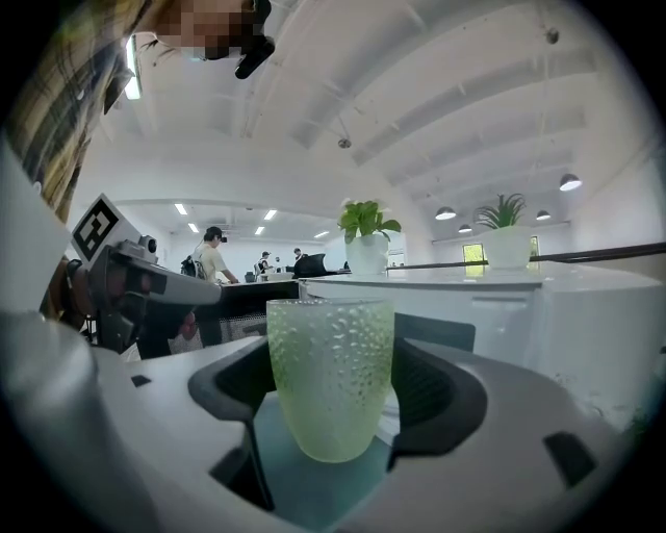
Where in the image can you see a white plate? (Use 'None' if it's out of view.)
None
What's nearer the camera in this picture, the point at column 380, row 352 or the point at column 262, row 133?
That would be the point at column 380, row 352.
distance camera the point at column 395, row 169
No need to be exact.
Roughly 3.4m.
